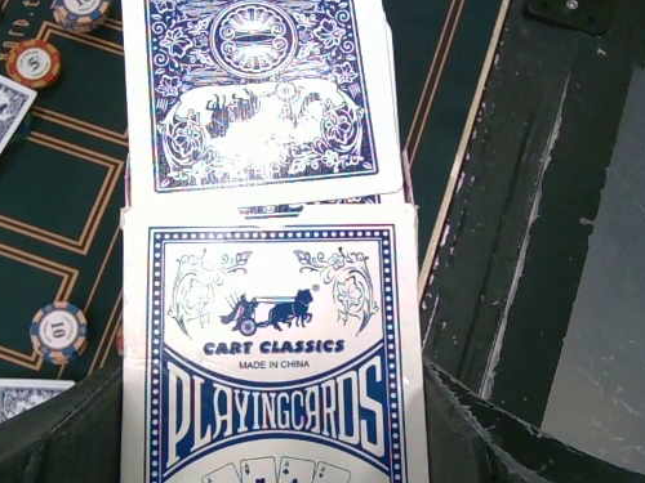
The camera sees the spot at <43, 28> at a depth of 45.3 centimetres.
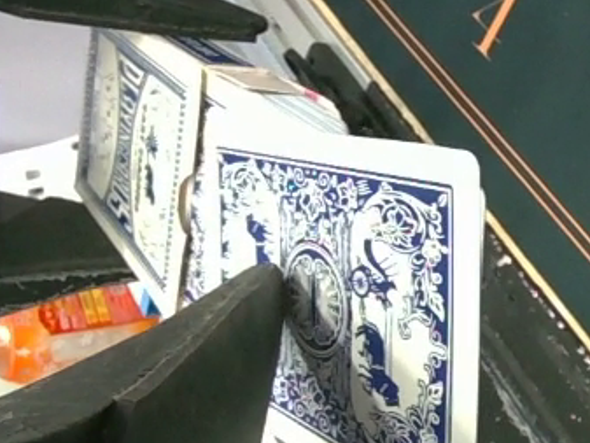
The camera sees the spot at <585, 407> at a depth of 38.6 centimetres.
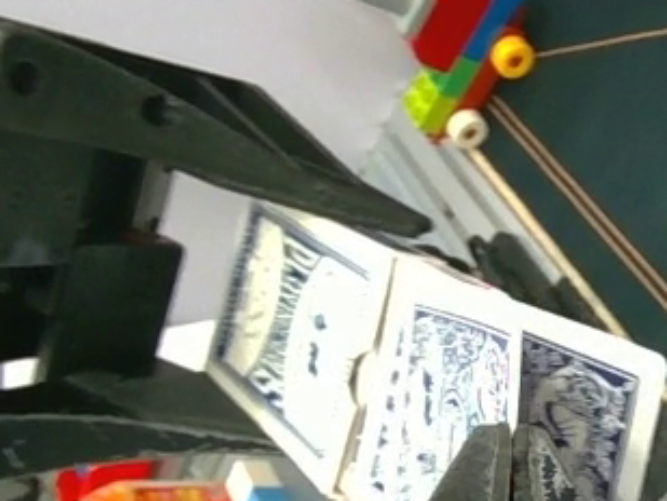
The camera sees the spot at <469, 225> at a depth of 69.3 centimetres.
